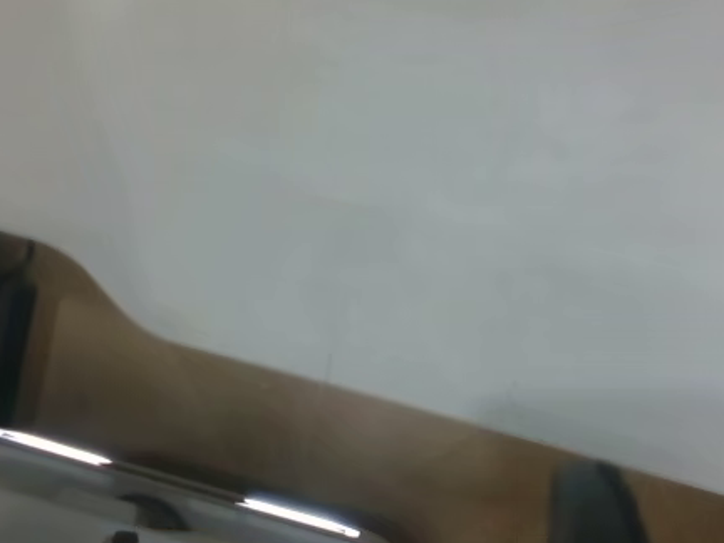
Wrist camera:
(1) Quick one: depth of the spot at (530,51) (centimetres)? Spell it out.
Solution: forty centimetres
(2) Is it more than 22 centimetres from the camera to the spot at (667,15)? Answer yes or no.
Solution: yes
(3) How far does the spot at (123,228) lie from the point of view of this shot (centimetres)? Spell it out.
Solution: forty-one centimetres
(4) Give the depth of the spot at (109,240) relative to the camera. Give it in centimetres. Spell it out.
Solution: forty-one centimetres
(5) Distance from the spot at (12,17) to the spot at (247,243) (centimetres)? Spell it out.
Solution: thirteen centimetres
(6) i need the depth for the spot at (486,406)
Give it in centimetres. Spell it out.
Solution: thirty-nine centimetres
